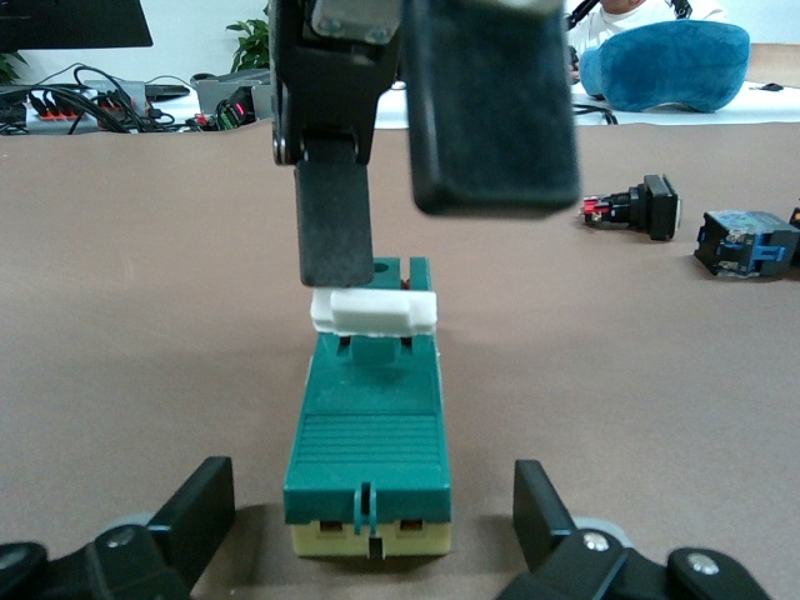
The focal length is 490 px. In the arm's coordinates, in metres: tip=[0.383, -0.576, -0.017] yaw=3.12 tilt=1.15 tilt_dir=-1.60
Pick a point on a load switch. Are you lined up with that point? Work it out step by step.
Load switch: at (369, 431)
Where the gripper would land if lowered straight down: (373, 488)
Offset right in the picture ≈ 0.000 m
Offset up in the picture ≈ -0.012 m (as if seen from straight overhead; perspective puts the point's pixel above the landing spot)
Picture right, in the arm's axes = (cos(yaw), sin(yaw)) = (cos(3.12), sin(3.12)) = (-1.000, 0.022)
Picture up, in the arm's axes = (-sin(yaw), cos(yaw)) = (-0.022, -1.000)
Move = offset right × picture right + offset up × picture up = 0.000 × (-1.000, 0.022) + (-0.012) × (-0.022, -1.000) = (0.000, 0.012) m
New position = tip + move = (0.383, -0.576) + (0.000, 0.012) = (0.383, -0.564) m
Distance to move = √(0.000² + 0.012²) = 0.012 m
Lined up (within 0.02 m)? 0.012 < 0.02, so yes
